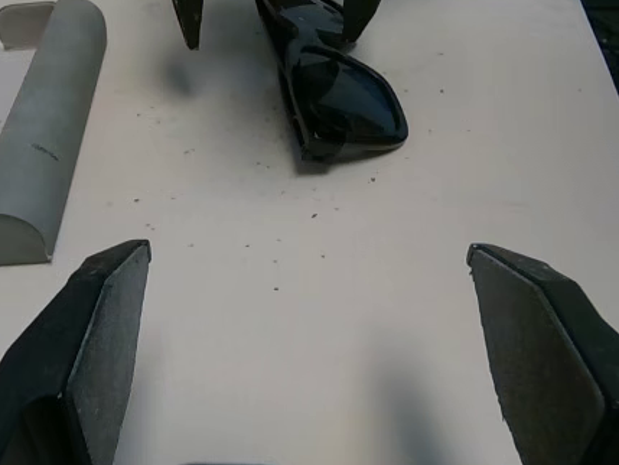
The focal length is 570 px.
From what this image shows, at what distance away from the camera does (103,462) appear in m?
0.09

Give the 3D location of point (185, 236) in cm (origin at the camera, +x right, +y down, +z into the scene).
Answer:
(-4.3, 0.1, 19.5)

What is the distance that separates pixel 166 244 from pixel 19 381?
12.1 centimetres

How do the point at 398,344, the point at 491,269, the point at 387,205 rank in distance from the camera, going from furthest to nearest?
the point at 387,205 > the point at 398,344 > the point at 491,269

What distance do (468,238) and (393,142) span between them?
0.05 m

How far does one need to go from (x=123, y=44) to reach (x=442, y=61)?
6.32 inches

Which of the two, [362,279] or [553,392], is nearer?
[553,392]

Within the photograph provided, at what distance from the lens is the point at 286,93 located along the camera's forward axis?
0.786ft

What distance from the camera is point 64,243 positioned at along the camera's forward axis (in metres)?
0.19

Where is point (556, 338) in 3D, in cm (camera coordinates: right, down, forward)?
(3.7, 1.6, 9.0)

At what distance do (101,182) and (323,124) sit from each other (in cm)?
8.8

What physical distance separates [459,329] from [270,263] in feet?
0.20

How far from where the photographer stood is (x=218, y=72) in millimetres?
265

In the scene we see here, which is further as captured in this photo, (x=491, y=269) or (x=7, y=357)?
(x=491, y=269)

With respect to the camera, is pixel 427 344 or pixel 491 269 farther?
pixel 427 344

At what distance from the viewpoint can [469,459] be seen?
0.15 m

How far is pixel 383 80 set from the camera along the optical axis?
0.24 m

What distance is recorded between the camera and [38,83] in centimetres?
21.6

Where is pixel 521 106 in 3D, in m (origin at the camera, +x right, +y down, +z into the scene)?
(0.089, -0.053, 0.245)

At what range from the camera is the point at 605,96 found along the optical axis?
24.8 centimetres

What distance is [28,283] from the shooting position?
0.18 meters

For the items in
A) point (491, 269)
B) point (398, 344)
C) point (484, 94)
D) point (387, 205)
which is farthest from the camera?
point (484, 94)

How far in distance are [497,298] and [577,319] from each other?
0.071 feet
